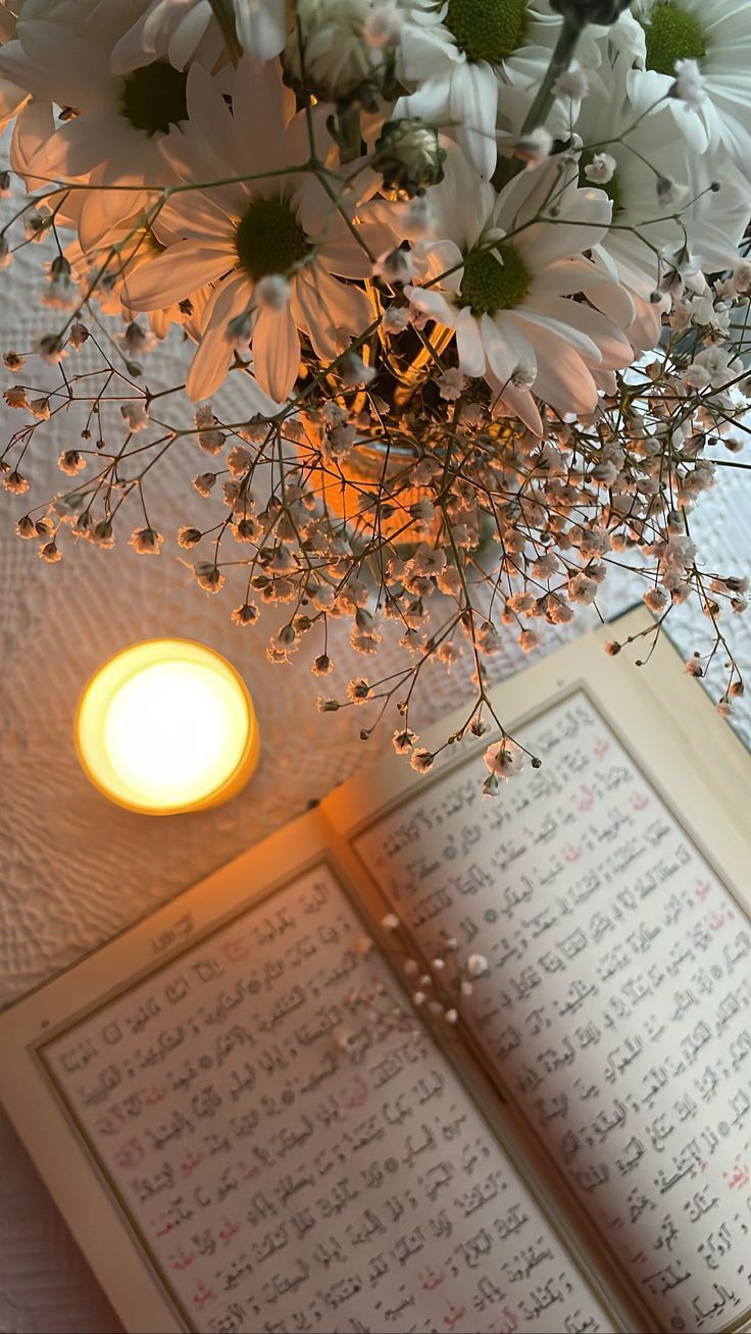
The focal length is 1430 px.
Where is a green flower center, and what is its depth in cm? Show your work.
Location: (268, 239)
Opposite edges: (264, 276), (271, 199)
Span in pixels = sqrt((271 - 264)^2 + (276 - 199)^2) = 77 px
Actual span ≈ 1.2 cm
Depth = focal length * actual span / span in pixels = 1430 * 1.2 / 77 = 22.3 cm
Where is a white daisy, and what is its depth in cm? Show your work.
Location: (252, 235)
Opposite edges: (239, 64), (279, 401)
Span in pixels = sqrt((279 - 239)^2 + (401 - 64)^2) = 339 px
Actual span ≈ 5.3 cm
Depth = focal length * actual span / span in pixels = 1430 * 5.3 / 339 = 22.4 cm
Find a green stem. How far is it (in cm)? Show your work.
Location: (552, 74)
Opposite edges: (523, 138), (577, 18)
Span in pixels = sqrt((577 - 523)^2 + (138 - 18)^2) = 132 px
Actual span ≈ 1.7 cm
Depth = focal length * actual span / span in pixels = 1430 * 1.7 / 132 = 18.4 cm
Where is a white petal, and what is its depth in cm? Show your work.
Location: (216, 339)
Opposite edges: (196, 402), (238, 273)
Span in pixels = sqrt((238 - 196)^2 + (402 - 273)^2) = 136 px
Actual span ≈ 2.2 cm
Depth = focal length * actual span / span in pixels = 1430 * 2.2 / 136 = 23.1 cm
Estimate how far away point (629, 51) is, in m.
0.21
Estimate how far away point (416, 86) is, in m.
0.21
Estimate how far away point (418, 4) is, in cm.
21.1
